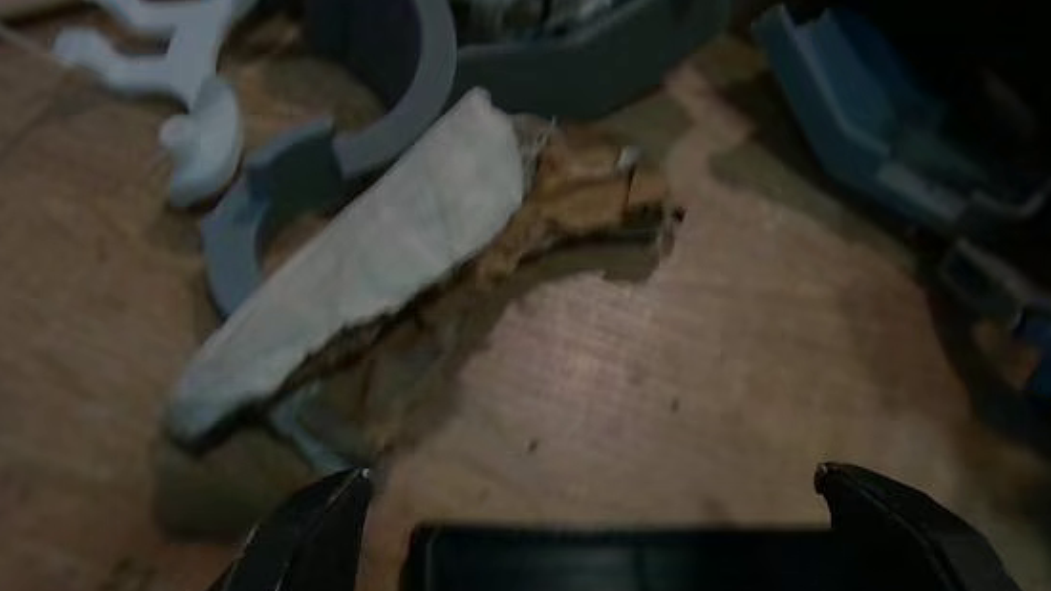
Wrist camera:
the white scrap at pixel (432, 213) estimated length	8.1 centimeters
lens-to-white scrap at pixel (432, 213) distance	13.8 centimeters
